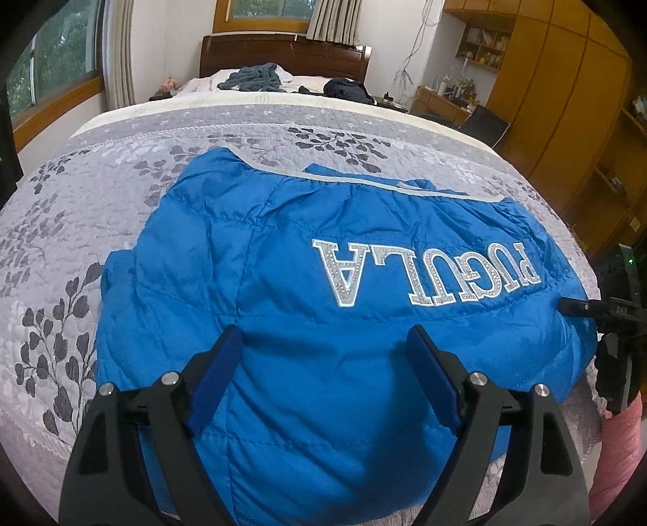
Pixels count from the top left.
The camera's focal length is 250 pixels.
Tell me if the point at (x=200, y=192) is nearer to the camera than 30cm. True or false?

true

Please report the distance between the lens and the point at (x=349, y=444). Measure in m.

~0.086m

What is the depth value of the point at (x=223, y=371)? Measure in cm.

~8.6cm

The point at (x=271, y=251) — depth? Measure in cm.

~14.1cm

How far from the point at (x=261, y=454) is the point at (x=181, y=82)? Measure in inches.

~120.2in

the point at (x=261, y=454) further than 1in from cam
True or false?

true

